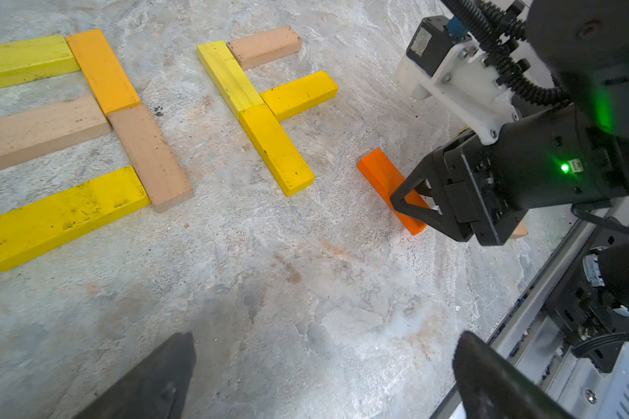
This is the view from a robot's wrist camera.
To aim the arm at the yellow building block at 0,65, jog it 254 mm to the left and 70 mm up.
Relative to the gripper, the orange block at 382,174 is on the right.
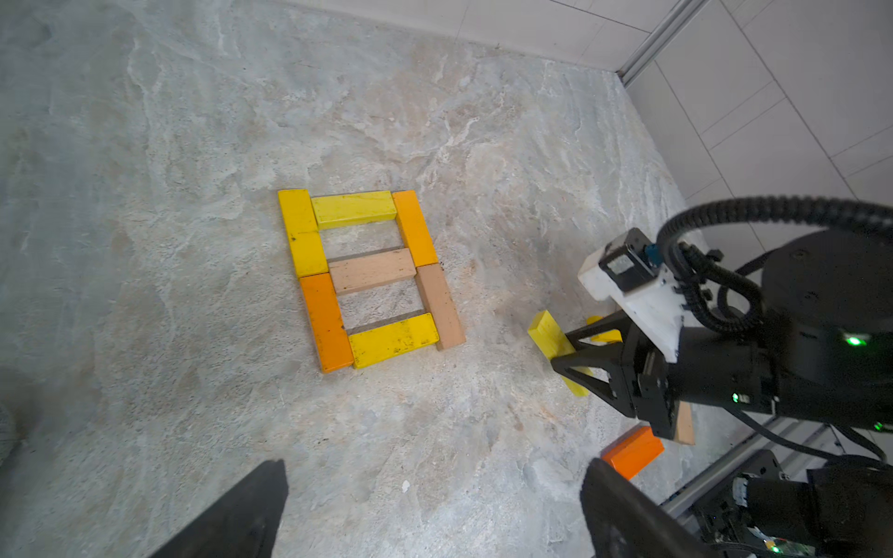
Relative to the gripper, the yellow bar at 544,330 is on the right.
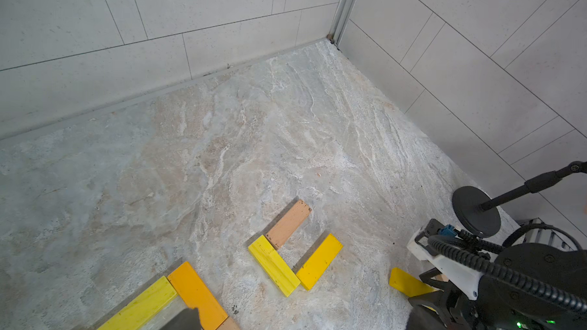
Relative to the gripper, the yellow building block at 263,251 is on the left.
